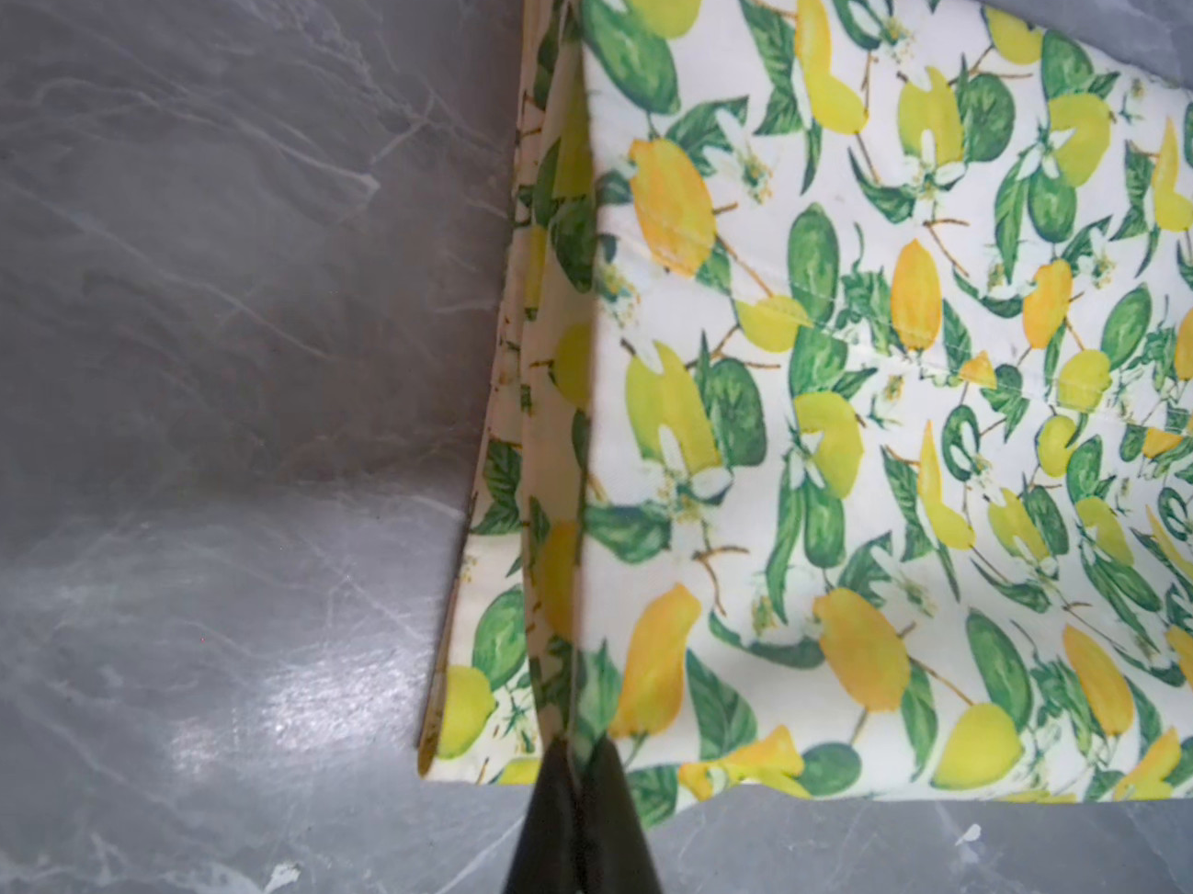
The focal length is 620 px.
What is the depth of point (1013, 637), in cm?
15.4
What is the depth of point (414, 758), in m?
0.16
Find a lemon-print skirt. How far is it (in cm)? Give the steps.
Pixel: (925, 513)
Edges: (943, 797), (1048, 29)
Span in pixels = √((1048 − 943)² + (797 − 29)²) = 775 px
Actual span ≈ 18.7 cm
Distance from the camera = focal length × actual span / span in pixels = 620 × 18.7 / 775 = 15.0 cm
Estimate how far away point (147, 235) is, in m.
0.12
